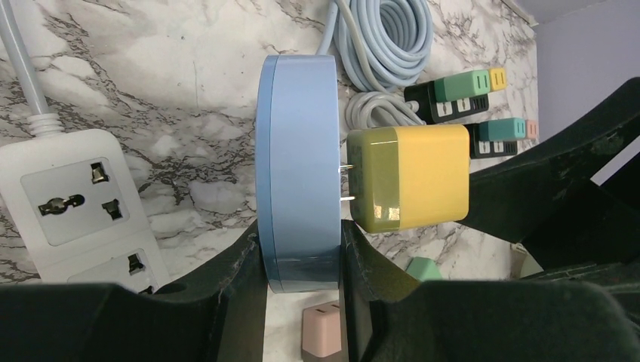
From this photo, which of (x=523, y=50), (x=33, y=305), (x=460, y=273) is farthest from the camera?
(x=523, y=50)

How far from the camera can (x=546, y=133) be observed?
728mm

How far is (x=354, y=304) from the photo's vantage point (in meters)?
0.090

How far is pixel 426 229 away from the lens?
0.406m

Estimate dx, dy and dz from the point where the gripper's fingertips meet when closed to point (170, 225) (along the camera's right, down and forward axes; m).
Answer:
(-0.091, 0.008, 0.061)

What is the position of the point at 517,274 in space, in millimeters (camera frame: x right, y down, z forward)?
(359, 166, 599)

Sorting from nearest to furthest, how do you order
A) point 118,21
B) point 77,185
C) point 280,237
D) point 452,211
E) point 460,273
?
point 280,237 < point 452,211 < point 77,185 < point 118,21 < point 460,273

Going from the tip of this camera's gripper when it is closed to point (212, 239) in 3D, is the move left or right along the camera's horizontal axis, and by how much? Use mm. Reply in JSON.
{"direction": "left", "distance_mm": 70}

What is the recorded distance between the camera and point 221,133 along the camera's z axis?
0.767 feet

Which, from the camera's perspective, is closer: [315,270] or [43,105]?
[315,270]

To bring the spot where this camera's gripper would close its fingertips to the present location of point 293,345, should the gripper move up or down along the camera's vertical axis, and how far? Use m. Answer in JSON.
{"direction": "down", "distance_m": 0.115}

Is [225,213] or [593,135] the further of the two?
[225,213]

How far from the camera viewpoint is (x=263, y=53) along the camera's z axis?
0.258 metres

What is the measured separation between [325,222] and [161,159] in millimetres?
146

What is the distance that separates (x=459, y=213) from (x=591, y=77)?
77.4 cm

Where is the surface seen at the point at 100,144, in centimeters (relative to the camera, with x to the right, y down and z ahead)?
(-10.8, -2.0, 15.7)

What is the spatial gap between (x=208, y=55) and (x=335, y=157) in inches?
6.69

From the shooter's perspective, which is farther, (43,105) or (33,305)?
(43,105)

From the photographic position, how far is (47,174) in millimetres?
144

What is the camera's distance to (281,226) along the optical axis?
10.9 centimetres

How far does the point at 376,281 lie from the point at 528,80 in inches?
29.83

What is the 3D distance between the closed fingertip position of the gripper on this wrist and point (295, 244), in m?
0.037

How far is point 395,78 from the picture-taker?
31.6cm

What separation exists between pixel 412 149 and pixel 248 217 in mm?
159

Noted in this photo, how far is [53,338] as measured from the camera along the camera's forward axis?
3.1cm

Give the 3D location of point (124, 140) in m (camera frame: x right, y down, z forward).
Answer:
(-0.119, -0.026, 0.194)

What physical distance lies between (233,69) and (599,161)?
0.756 ft
